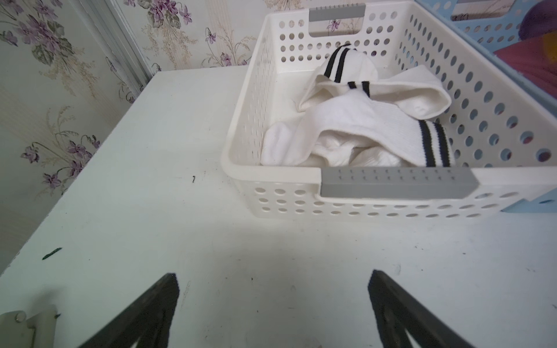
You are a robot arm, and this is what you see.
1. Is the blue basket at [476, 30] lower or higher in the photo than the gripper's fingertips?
Higher
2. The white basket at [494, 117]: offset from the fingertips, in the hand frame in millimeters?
Right 167 mm, then up 55 mm, then forward 87 mm
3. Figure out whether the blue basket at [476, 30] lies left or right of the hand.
Right
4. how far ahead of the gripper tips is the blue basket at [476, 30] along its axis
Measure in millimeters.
296 mm
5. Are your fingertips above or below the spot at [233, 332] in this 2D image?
Above
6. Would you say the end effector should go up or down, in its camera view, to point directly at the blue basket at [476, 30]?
Up
